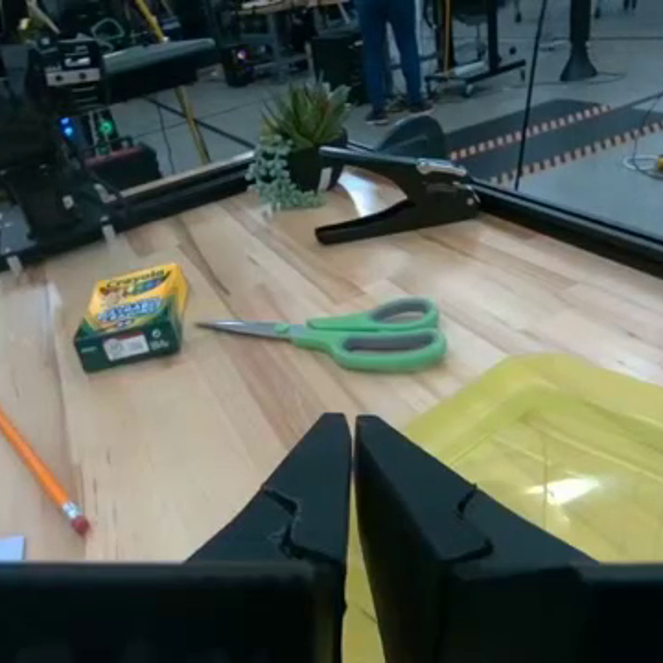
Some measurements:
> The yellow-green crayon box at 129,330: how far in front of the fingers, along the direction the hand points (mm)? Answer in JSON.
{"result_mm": 299}
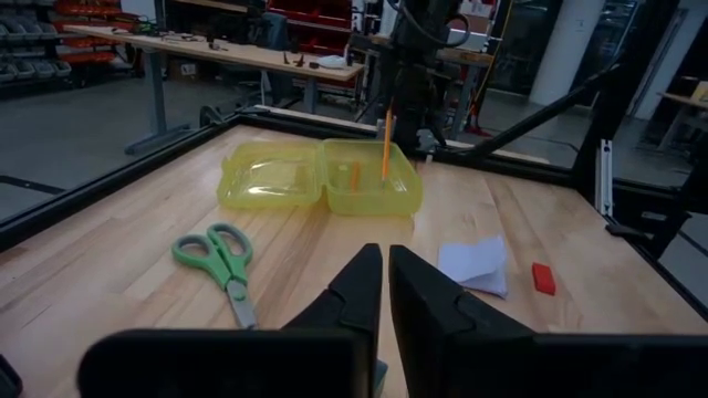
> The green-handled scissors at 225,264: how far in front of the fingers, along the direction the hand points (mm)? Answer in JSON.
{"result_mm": 230}
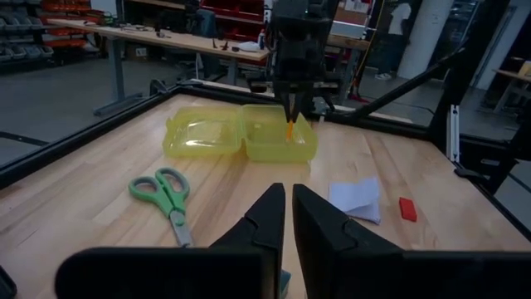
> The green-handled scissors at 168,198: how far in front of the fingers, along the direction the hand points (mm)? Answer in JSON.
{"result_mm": 230}
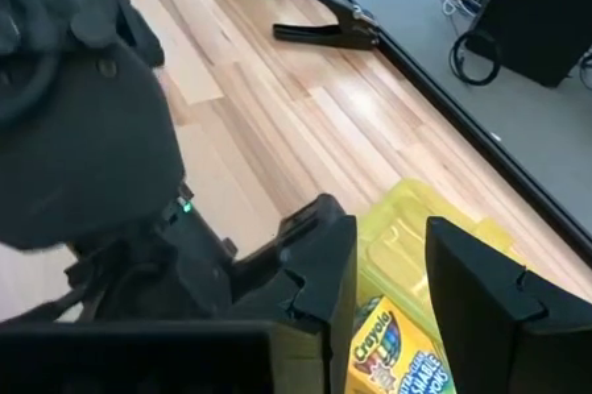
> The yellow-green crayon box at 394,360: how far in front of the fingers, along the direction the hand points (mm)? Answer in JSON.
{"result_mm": 139}
